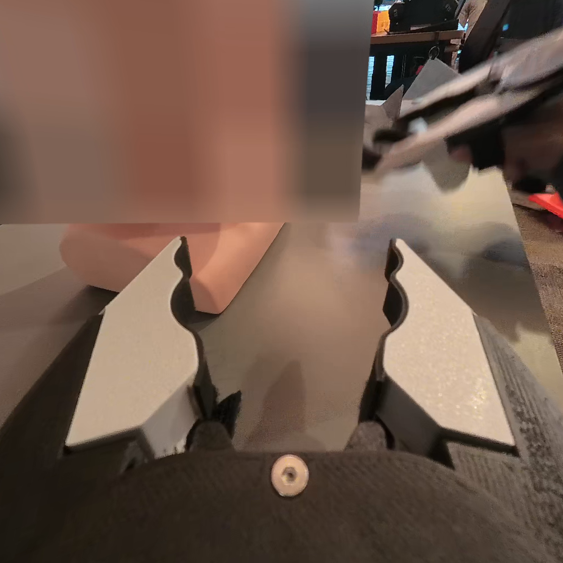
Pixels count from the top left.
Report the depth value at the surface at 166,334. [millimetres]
The camera is 84 millimetres from the surface at 166,334.
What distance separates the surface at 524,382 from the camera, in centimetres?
It's 6.9 centimetres away.
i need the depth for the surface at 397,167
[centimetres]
Maybe 25.8 centimetres.
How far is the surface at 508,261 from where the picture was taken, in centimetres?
The depth is 25.0 centimetres.
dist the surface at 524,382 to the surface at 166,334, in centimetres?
That's roughly 8.8 centimetres.
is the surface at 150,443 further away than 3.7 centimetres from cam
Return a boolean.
true
